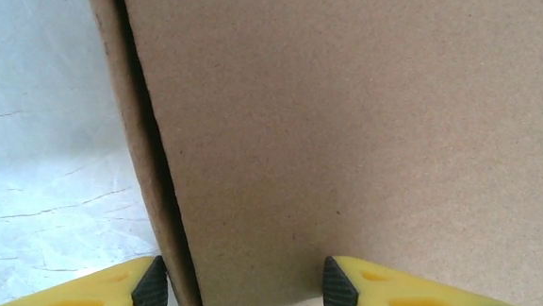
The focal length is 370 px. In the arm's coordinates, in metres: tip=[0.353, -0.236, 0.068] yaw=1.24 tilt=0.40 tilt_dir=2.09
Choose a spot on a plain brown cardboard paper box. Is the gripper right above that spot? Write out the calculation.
Plain brown cardboard paper box: at (343, 61)
Spot straight below the gripper: (235, 261)
Error right in the picture ~ 0.027 m
Error up in the picture ~ 0.053 m
Picture right, in the arm's axes = (cos(yaw), sin(yaw)) = (cos(1.24), sin(1.24)) = (0.325, 0.946)
Picture up, in the arm's axes = (-sin(yaw), cos(yaw)) = (-0.946, 0.325)
Move = error right * picture right + error up * picture up = 0.027 * (0.325, 0.946) + 0.053 * (-0.946, 0.325) = (-0.041, 0.043) m
New position = tip + move = (0.353, -0.236) + (-0.041, 0.043) = (0.312, -0.193) m
Length of the move = sqrt((-0.041)**2 + 0.043**2) = 0.059 m
Lined up (within 0.02 m)? 0.059 >= 0.02, so no
